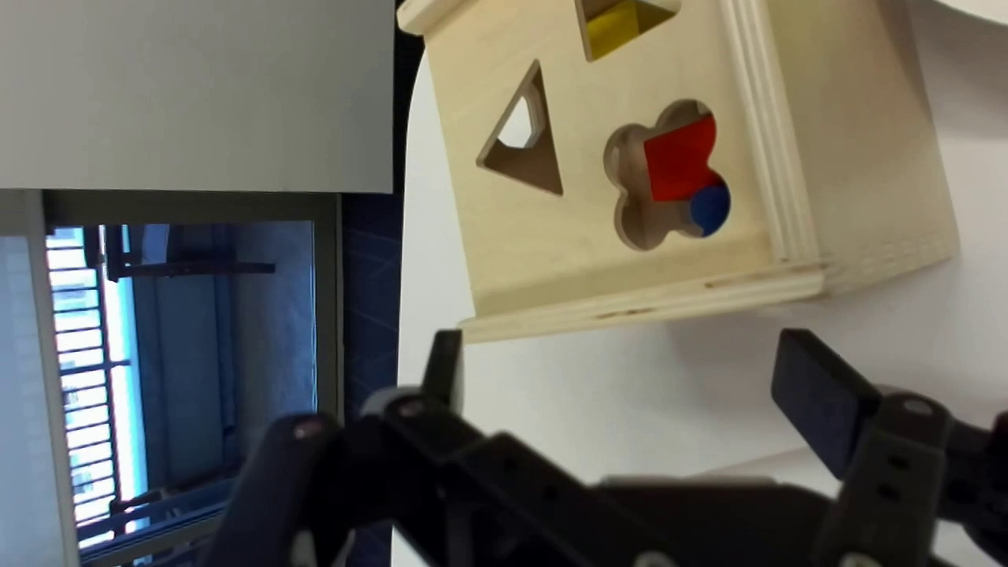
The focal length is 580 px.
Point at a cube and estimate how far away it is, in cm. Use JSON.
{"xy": [583, 228], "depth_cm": 18.5}
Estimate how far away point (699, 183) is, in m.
0.24
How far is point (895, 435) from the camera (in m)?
0.10
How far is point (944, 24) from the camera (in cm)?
21.8
